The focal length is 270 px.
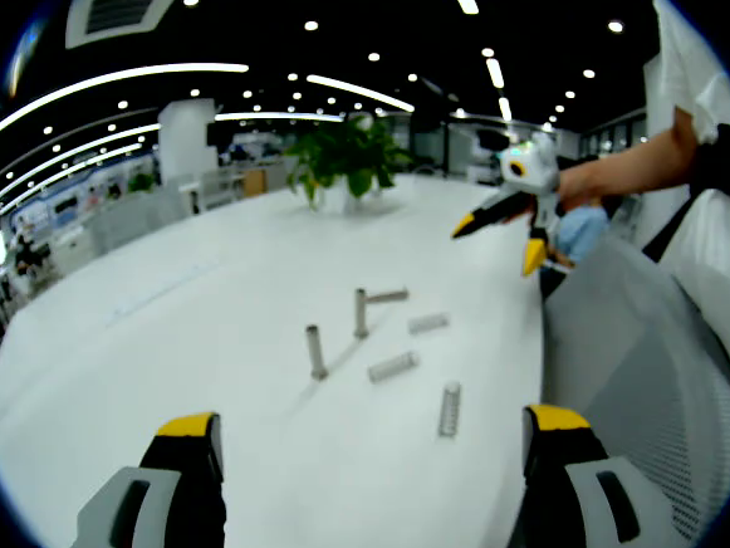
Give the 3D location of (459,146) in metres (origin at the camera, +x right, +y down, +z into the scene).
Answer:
(1.988, -2.749, 5.000)

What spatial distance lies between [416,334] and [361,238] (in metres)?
0.341

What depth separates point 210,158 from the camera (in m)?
4.449

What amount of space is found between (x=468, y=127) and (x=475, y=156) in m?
0.890

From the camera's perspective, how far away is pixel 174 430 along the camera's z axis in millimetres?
66

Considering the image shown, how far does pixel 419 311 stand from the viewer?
34.2 centimetres

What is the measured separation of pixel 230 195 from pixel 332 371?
10.332 feet

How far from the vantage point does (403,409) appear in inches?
8.18

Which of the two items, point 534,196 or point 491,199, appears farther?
point 491,199

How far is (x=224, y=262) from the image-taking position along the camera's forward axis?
1.630 ft

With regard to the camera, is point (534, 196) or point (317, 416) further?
point (534, 196)

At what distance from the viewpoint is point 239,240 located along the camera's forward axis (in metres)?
0.612

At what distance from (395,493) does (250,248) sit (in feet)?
1.795

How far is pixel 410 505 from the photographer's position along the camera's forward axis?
0.128 metres

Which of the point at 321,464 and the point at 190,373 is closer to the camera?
the point at 321,464

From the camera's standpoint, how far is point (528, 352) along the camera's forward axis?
26.1cm

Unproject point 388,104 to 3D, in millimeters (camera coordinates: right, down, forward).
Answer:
(536, -3923, 5284)

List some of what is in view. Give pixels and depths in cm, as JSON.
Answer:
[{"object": "pins", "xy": [317, 352], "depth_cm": 22.5}]
